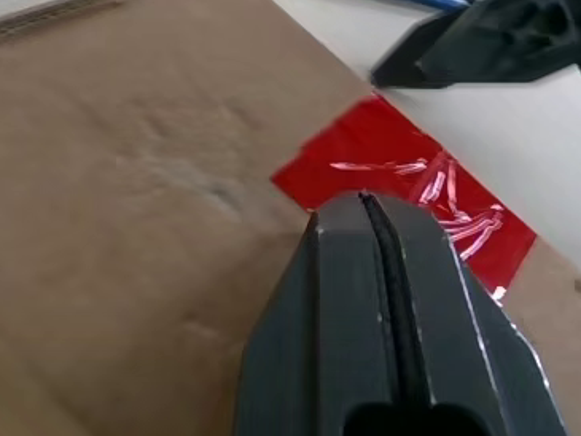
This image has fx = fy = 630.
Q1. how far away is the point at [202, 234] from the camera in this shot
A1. 9.9 cm

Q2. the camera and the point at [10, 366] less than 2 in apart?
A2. no

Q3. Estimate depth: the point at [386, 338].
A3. 6.3 cm

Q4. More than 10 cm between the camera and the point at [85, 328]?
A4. no

